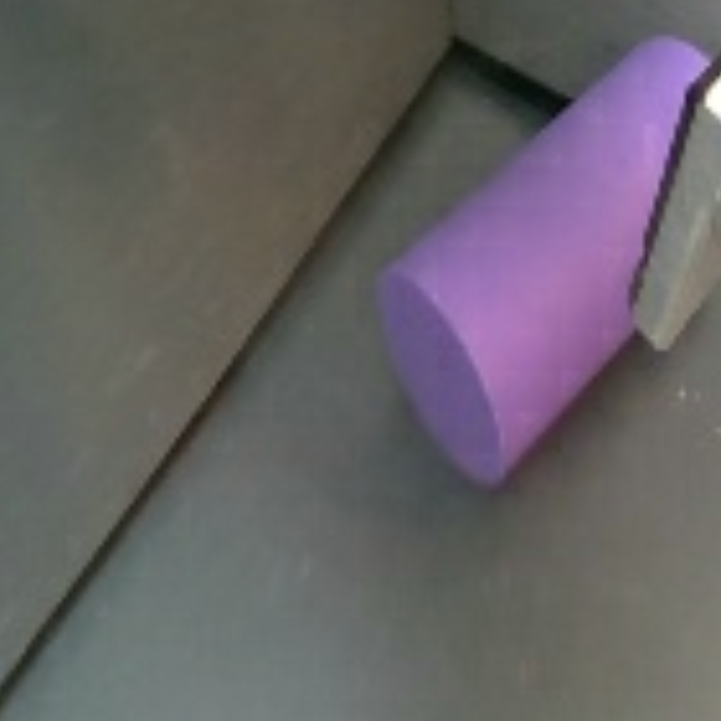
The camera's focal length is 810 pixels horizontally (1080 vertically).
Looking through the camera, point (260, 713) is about 8.0 inches away.
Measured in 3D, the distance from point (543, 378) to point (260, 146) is 3.9 inches.
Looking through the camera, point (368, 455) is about 9.0 inches away.
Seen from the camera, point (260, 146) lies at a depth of 9.3 inches.
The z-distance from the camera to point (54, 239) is 8.1 inches.
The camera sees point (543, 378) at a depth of 7.6 inches.
